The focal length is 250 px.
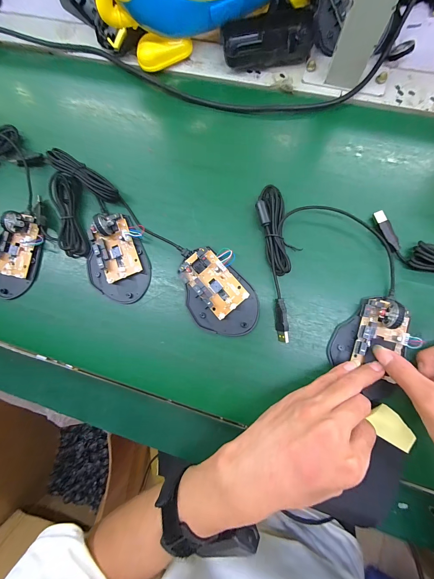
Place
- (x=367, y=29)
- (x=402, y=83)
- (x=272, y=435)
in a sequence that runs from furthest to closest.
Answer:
(x=402, y=83) > (x=367, y=29) > (x=272, y=435)

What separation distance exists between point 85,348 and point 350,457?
0.964 ft

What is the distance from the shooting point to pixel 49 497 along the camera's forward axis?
3.140ft

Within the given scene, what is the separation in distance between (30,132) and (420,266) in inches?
20.39

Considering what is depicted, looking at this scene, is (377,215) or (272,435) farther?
(377,215)

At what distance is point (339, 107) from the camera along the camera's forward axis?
30.4 centimetres

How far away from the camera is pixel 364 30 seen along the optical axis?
239 mm

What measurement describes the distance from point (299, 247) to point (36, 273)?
32.5 cm

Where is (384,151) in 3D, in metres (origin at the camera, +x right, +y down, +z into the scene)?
(0.196, -0.162, 0.288)

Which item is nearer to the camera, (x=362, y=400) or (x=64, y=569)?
(x=362, y=400)

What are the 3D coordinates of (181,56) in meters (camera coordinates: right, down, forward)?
(-0.047, -0.307, 0.324)

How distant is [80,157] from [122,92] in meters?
0.110

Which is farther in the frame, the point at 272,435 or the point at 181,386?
the point at 181,386

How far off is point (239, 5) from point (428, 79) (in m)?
0.240

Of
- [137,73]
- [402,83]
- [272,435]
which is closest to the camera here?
[272,435]

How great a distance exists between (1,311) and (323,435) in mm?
388

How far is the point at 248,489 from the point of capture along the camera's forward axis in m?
0.197

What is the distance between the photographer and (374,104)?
0.296m

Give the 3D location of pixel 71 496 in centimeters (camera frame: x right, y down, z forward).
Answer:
(-55.9, 79.6, 94.5)

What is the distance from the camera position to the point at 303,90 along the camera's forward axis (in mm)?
307

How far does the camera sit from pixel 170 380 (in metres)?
0.292

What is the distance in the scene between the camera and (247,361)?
272 millimetres

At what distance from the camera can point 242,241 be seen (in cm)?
29.6
